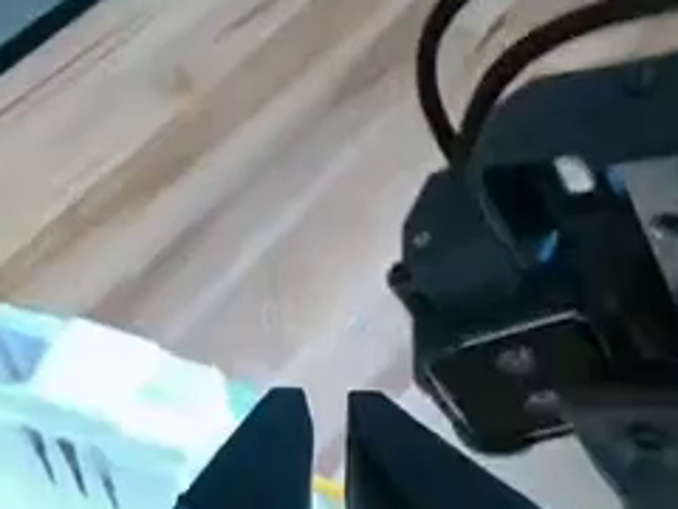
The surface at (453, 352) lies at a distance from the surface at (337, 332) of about 6 in.
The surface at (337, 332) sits 15 in from the camera.
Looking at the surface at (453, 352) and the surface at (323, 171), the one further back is the surface at (323, 171).
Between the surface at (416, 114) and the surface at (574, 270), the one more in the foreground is the surface at (574, 270).
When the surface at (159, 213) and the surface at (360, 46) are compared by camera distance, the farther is the surface at (360, 46).
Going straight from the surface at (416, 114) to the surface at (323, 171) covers 2 in.
